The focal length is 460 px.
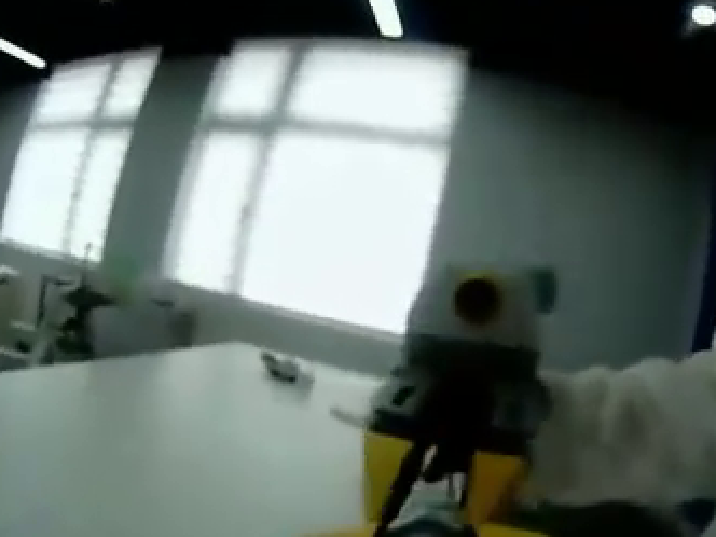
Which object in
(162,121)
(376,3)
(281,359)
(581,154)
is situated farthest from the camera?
(162,121)

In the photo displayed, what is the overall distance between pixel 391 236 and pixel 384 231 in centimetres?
4.4

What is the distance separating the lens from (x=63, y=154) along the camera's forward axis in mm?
3153

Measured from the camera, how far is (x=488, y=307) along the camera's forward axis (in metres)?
0.240

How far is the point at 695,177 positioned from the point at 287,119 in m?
2.429

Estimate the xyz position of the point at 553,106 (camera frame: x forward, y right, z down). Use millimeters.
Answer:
(2264, 1045, -929)

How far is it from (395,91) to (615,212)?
1.414 metres

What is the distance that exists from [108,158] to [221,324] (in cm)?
160.1

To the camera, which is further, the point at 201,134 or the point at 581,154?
the point at 201,134

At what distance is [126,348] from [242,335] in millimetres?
1190

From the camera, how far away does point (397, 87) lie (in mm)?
2539

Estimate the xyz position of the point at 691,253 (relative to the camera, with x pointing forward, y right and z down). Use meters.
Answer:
(2.010, 1.794, -0.134)

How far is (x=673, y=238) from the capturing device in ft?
6.703

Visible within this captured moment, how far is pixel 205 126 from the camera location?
9.344 feet

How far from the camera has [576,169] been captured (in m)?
2.212

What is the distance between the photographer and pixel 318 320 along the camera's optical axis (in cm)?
257.1

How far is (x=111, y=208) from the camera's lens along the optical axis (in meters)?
2.963

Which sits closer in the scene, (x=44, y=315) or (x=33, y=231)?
(x=44, y=315)

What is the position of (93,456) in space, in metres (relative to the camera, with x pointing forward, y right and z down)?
(0.697, -0.507, 0.325)

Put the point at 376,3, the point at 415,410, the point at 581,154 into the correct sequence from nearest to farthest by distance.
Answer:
the point at 415,410 < the point at 376,3 < the point at 581,154

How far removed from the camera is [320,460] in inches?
37.67

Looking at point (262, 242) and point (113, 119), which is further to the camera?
point (113, 119)

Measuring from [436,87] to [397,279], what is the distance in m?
1.137
